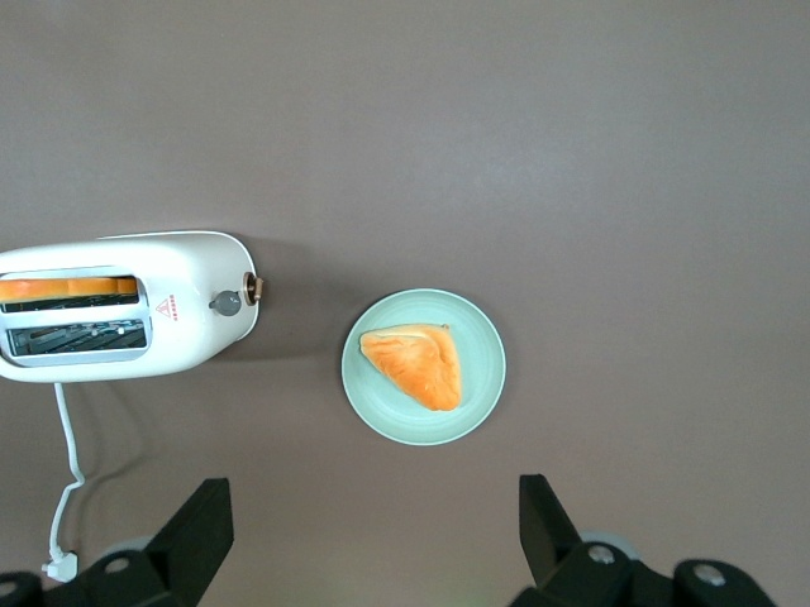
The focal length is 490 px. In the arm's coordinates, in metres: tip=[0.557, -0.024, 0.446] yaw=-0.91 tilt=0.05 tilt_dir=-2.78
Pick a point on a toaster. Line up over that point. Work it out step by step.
Toaster: at (139, 304)
Going straight down, the gripper lands at: (409, 282)
Gap right in the image ≈ -0.245 m
Gap up in the image ≈ 0.006 m (measured in the arm's xy plane; from this camera angle, the point appears below the landing spot)
Image right, in the arm's axes = (cos(yaw), sin(yaw)) = (cos(-0.91), sin(-0.91)) = (0.614, -0.790)
Image up, in the arm's axes = (-sin(yaw), cos(yaw)) = (0.790, 0.614)
Move = gap right · image right + gap up · image up = -0.245 · (0.614, -0.790) + 0.006 · (0.790, 0.614) = (-0.146, 0.197) m
New position = tip + move = (0.557, -0.024) + (-0.146, 0.197) = (0.411, 0.173) m
Distance to move = √((-0.146)² + 0.197²) = 0.245 m
Lined up already (within 0.02 m)? 0.245 ≥ 0.02, so no
